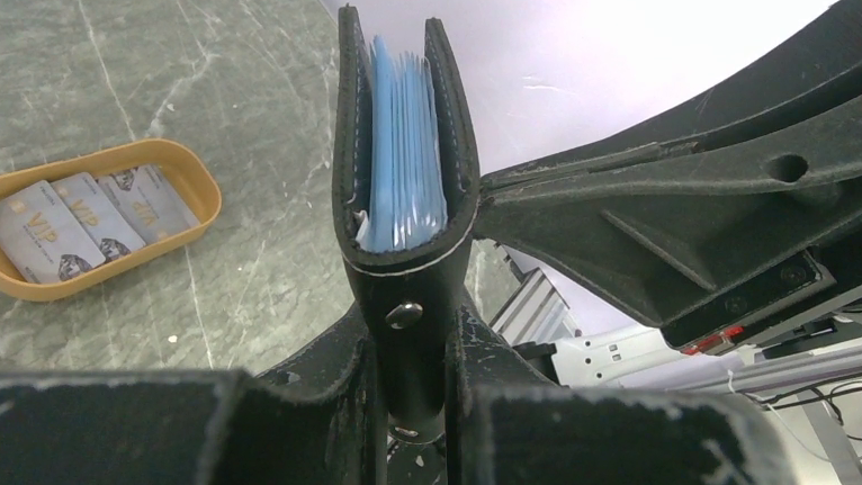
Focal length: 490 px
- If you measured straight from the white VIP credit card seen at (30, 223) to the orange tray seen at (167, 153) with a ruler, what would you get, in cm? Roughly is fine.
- 13 cm
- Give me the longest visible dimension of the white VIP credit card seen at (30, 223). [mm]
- 83 mm
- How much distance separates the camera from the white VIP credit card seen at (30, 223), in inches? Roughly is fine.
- 16 in
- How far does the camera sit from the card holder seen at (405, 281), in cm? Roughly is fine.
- 8 cm
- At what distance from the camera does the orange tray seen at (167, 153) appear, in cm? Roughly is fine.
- 49 cm
